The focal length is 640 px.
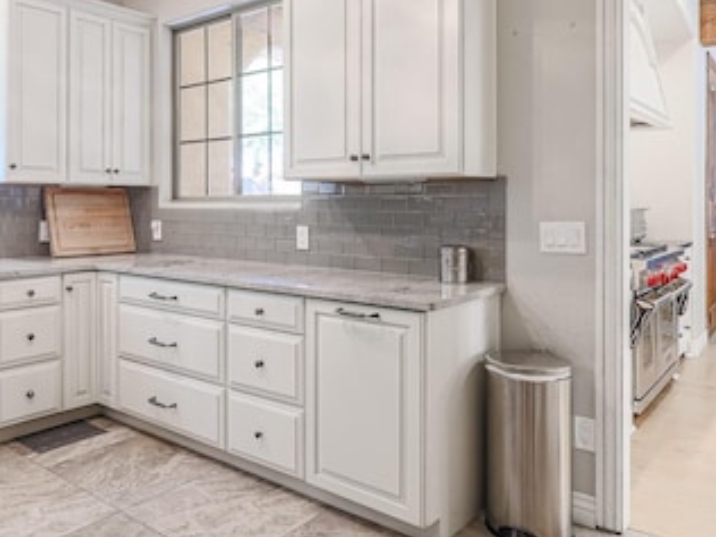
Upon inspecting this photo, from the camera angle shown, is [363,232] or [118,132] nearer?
[363,232]

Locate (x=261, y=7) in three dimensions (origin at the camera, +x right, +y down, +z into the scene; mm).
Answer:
(-587, -1563, 3682)

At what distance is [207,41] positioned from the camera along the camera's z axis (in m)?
3.97

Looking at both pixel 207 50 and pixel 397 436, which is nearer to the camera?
pixel 397 436

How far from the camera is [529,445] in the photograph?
2525mm

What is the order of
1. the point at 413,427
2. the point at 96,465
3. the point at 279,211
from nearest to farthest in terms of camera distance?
the point at 413,427
the point at 96,465
the point at 279,211

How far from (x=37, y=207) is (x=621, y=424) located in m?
3.39

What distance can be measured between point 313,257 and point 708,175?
13.6 feet

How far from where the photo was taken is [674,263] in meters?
4.57

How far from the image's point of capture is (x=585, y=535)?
2668 millimetres

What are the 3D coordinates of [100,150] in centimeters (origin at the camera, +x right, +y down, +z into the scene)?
(-164, -75, 384)

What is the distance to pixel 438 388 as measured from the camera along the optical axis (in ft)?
7.99

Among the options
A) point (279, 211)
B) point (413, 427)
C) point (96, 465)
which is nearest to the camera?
point (413, 427)

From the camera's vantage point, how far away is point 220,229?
3.86m

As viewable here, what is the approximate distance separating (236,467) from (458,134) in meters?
1.81

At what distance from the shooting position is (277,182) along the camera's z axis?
12.2ft

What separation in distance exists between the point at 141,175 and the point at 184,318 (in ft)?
4.82

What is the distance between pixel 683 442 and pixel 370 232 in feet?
6.41

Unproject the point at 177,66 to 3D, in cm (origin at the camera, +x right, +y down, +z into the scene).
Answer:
(-123, -137, 414)

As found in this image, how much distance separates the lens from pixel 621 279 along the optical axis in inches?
103

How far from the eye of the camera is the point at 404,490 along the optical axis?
246 cm

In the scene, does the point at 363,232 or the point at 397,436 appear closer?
the point at 397,436

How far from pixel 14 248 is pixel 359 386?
250 cm
